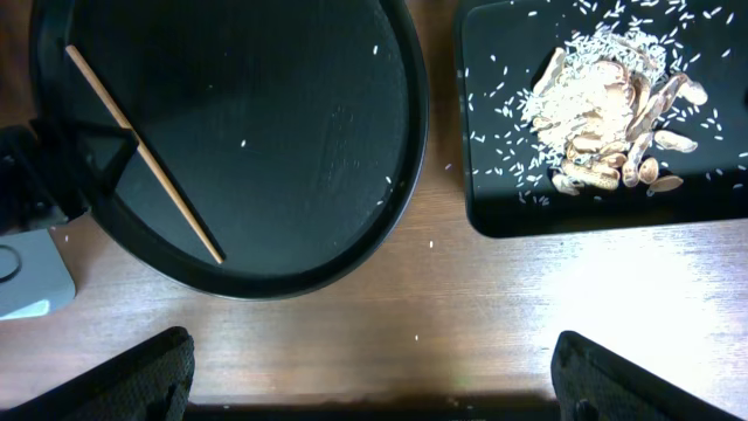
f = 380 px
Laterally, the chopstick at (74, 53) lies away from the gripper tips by 27.8 cm left.
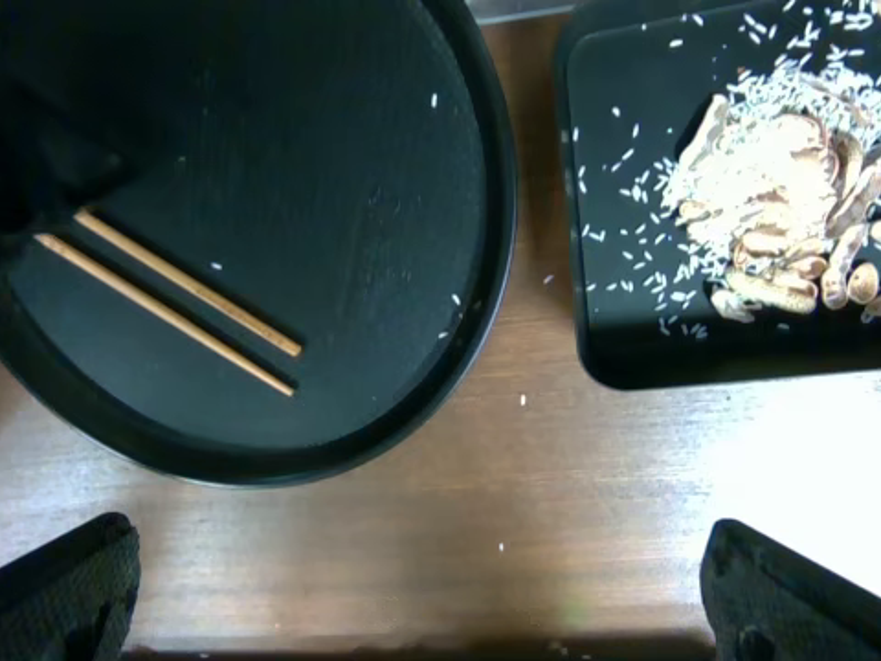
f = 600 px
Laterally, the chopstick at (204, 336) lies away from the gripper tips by 13.8 cm left.
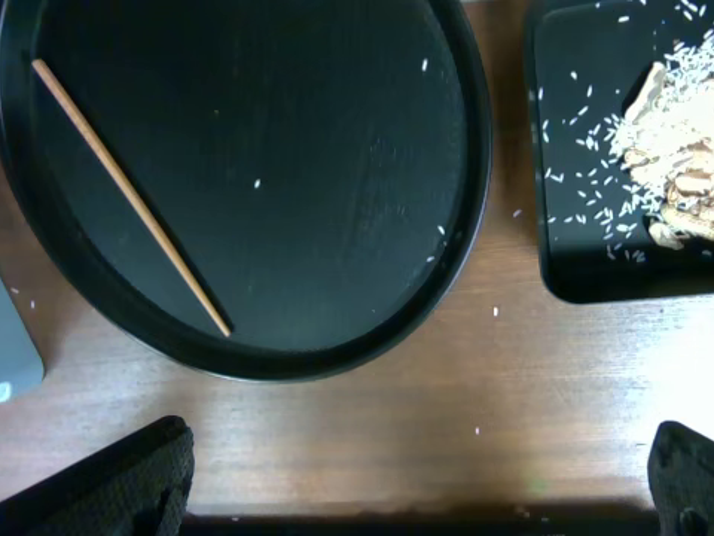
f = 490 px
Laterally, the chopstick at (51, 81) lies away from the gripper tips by 27.3 cm left.
